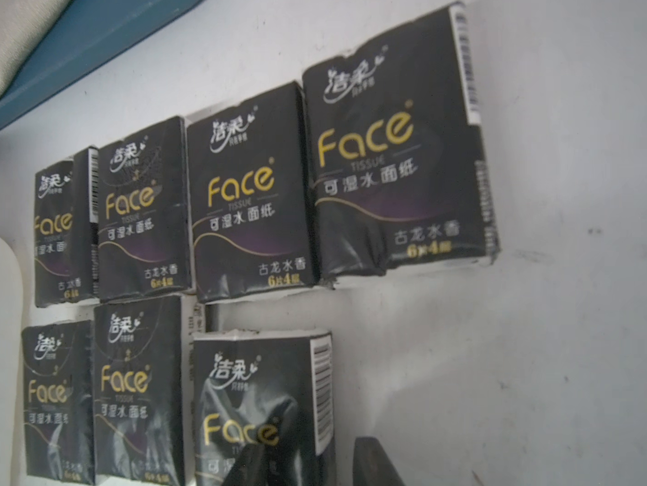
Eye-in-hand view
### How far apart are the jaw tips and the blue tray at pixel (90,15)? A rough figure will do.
About 9 inches from the blue tray at pixel (90,15).

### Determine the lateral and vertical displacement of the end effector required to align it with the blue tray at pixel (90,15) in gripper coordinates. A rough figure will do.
The in-plane displacement from the gripper axis to the blue tray at pixel (90,15) amounts to 4 inches left and 5 inches up.

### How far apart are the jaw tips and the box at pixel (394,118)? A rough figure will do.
About 4 inches from the box at pixel (394,118).

